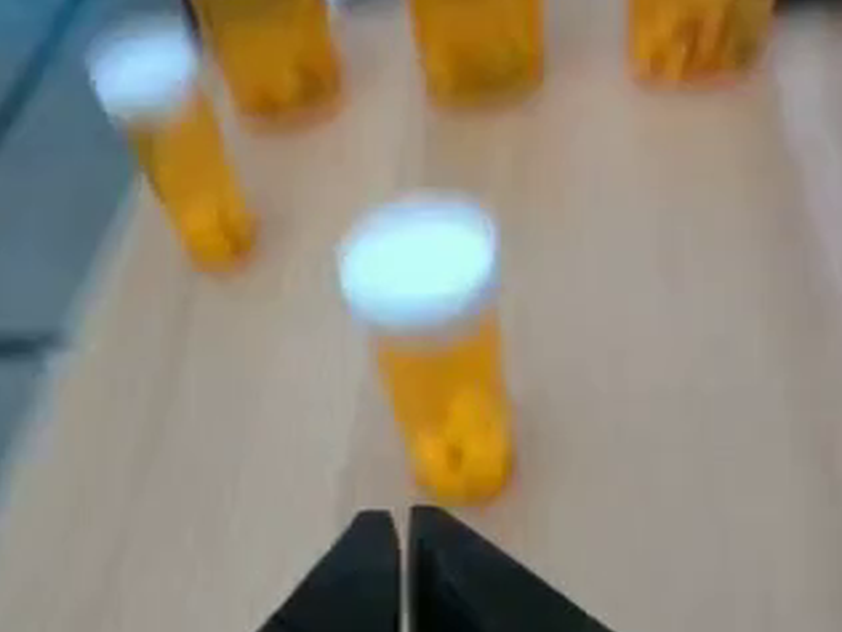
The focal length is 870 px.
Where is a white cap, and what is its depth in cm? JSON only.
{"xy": [145, 60], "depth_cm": 21.3}
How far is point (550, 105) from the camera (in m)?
0.260
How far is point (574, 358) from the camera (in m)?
0.199
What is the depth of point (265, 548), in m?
0.188
